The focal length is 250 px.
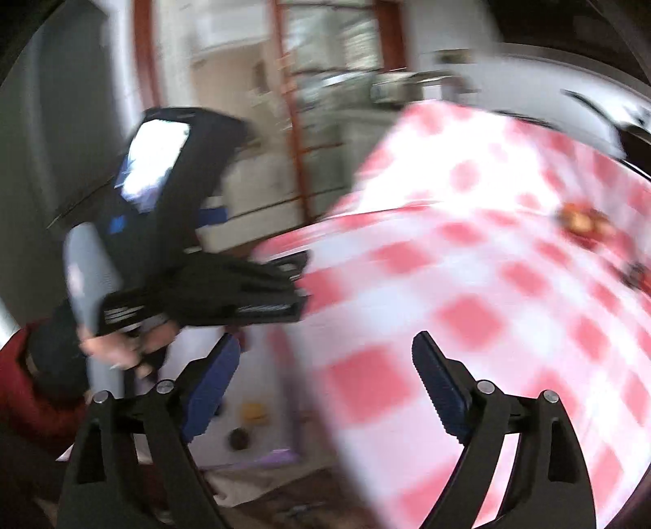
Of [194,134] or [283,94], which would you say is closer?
[194,134]

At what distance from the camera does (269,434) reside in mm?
332

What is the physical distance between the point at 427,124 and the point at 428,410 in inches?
15.54

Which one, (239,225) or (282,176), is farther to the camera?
(282,176)

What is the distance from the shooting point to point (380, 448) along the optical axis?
0.141 meters

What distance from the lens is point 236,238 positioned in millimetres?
1736

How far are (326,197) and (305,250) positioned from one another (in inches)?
56.03

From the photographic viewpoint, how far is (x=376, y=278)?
0.280 m

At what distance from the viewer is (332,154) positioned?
150.7 cm

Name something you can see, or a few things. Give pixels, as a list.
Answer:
- fruits [582,222]

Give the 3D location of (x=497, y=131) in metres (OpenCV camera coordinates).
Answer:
(0.349, -0.283, 0.362)

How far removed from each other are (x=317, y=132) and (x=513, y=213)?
53.26 inches

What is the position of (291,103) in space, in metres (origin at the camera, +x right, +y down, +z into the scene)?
(-0.196, -0.949, 1.189)

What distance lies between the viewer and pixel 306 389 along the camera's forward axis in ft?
0.615

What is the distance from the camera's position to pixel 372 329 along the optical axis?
0.746ft

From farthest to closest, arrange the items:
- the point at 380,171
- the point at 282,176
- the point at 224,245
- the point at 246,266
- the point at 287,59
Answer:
1. the point at 282,176
2. the point at 224,245
3. the point at 287,59
4. the point at 380,171
5. the point at 246,266

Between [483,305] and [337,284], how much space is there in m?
0.166

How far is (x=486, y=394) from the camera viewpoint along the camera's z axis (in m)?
0.063
